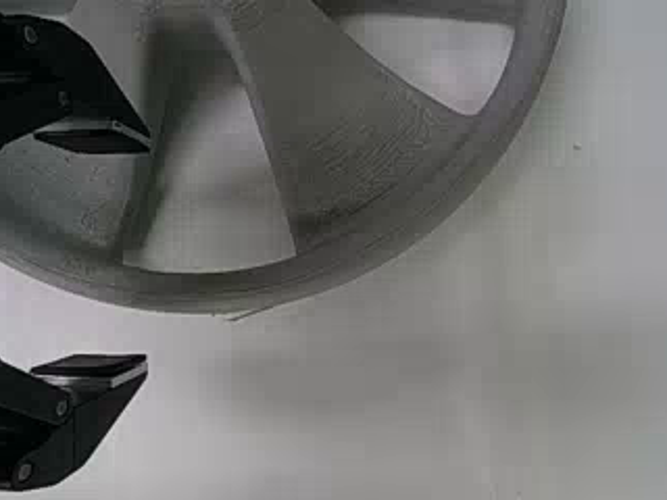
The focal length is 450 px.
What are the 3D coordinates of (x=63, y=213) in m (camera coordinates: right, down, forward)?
(-0.113, -0.015, 0.189)

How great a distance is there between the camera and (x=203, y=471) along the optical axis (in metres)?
0.208

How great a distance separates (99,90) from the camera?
0.125m

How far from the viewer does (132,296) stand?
0.165 meters

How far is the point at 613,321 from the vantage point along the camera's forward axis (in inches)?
7.94

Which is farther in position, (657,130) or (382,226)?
(657,130)

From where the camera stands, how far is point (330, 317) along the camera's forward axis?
0.209 meters

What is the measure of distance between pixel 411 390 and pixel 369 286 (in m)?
0.051

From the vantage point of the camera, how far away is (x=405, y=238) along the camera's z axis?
0.168 m

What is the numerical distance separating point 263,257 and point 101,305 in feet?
0.274

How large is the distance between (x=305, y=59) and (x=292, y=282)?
93 millimetres

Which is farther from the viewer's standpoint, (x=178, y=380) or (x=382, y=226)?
(x=178, y=380)

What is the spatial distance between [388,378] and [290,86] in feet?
0.444

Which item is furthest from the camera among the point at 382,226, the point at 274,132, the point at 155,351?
the point at 155,351

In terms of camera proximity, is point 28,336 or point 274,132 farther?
point 28,336

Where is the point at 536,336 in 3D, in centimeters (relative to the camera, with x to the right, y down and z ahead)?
(9.3, 4.0, 20.3)

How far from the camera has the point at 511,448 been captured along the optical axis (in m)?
0.201

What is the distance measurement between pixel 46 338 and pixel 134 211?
77 millimetres

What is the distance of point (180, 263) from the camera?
0.686ft

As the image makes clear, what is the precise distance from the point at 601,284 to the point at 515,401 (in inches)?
2.62

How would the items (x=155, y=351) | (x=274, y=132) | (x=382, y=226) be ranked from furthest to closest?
(x=155, y=351), (x=274, y=132), (x=382, y=226)

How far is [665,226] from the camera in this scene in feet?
0.666

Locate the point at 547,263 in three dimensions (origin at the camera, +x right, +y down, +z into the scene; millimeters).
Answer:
(98, 6, 205)
